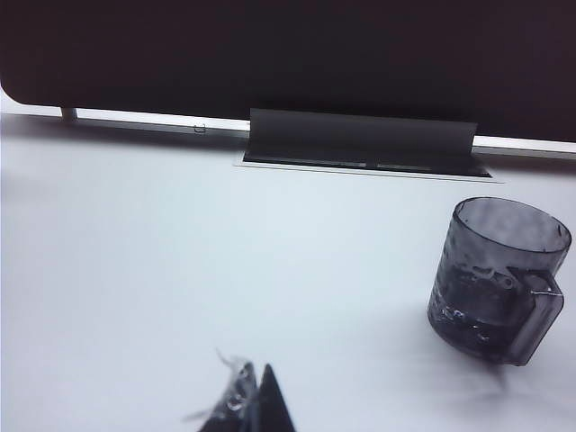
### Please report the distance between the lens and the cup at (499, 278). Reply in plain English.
The depth is 27.0 cm.

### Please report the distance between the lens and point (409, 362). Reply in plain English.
The depth is 29.6 cm.

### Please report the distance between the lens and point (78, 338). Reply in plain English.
The depth is 29.3 cm.

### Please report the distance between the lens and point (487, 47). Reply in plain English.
The depth is 60.2 cm.

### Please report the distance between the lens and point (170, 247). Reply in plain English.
The depth is 39.8 cm.

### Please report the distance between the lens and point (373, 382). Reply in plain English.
The depth is 27.8 cm.

